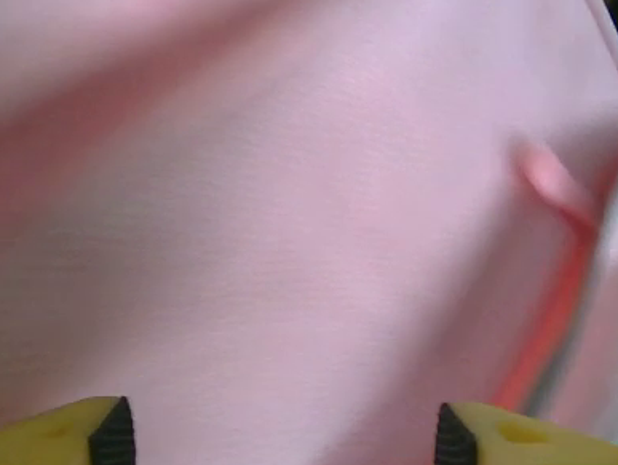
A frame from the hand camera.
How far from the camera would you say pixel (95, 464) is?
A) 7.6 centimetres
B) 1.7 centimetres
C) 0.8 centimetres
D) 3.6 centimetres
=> A
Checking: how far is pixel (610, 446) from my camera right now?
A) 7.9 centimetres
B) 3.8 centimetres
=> A
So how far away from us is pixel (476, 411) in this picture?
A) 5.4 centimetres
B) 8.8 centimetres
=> B
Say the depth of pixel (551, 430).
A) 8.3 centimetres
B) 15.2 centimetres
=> A
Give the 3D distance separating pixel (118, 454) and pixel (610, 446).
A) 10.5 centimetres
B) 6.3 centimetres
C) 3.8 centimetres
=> B
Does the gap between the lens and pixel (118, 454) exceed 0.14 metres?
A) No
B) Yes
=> A
